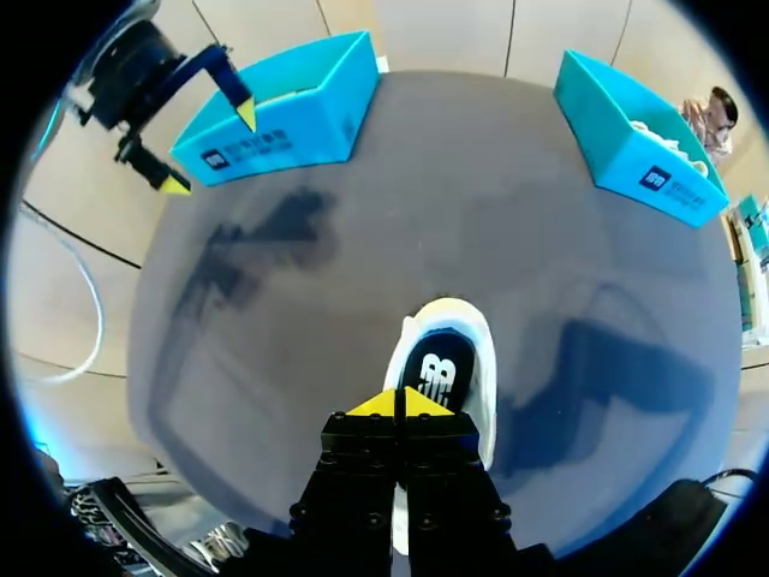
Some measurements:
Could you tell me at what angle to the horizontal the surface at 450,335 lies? 57°.
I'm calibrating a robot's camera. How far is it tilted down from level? 71°.
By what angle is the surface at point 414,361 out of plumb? 52°.
